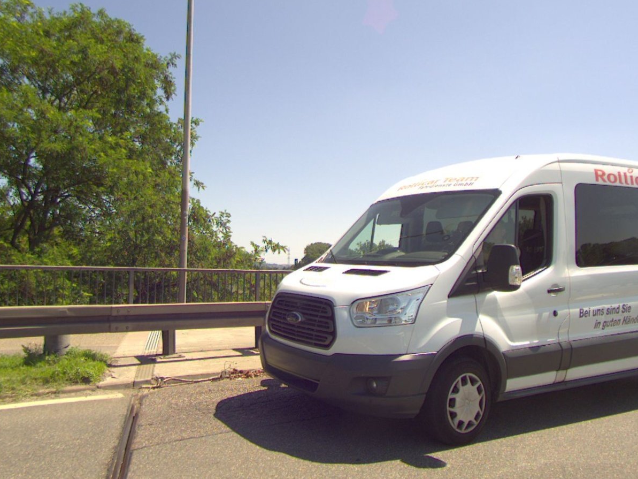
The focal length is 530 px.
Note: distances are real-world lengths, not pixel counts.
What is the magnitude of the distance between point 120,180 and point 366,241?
6616 mm

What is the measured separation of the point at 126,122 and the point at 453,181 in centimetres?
962

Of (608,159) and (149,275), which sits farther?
(149,275)

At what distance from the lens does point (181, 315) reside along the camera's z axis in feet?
20.2

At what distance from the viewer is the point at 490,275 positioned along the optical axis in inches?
178

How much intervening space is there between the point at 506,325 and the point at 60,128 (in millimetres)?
10194

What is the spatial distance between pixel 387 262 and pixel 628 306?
2.51m

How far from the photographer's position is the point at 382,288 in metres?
4.49

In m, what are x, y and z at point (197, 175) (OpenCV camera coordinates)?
(-3.47, -1.75, 14.74)

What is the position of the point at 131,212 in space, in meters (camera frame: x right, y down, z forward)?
(-3.44, -0.48, 9.32)

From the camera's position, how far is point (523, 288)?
474 centimetres

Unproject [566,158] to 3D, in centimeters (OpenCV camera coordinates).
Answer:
(237, -76, 546)

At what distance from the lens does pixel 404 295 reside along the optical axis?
4492mm

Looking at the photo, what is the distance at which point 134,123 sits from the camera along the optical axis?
13986 millimetres

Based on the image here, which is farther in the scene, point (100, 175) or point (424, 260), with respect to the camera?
point (100, 175)

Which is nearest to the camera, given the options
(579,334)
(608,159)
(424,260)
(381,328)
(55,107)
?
(381,328)

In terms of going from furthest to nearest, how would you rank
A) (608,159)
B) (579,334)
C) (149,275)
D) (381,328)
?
(149,275) > (608,159) > (579,334) > (381,328)

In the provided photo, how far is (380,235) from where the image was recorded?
617cm

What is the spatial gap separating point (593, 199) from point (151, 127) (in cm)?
1071

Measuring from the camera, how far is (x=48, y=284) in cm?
849

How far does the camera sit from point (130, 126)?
13.8 m

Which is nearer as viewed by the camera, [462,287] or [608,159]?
[462,287]

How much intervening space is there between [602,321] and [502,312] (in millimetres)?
1455
